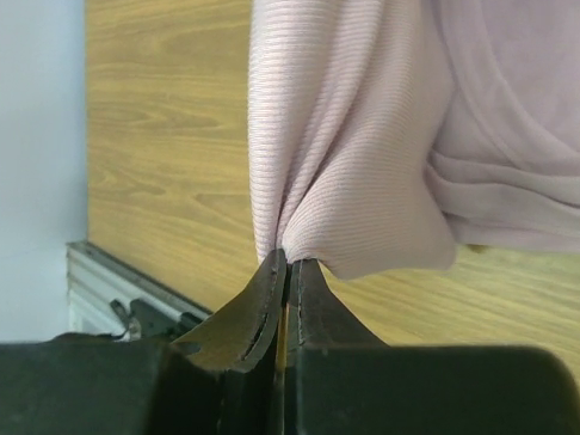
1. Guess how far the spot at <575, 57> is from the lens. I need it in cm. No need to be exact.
19 centimeters
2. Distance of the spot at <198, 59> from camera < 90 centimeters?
Yes
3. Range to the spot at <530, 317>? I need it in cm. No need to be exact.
25 centimeters
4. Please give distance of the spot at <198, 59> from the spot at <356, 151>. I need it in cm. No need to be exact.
32 centimeters
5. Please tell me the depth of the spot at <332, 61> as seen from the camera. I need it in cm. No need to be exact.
13 centimeters
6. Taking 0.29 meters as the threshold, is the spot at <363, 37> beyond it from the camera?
No
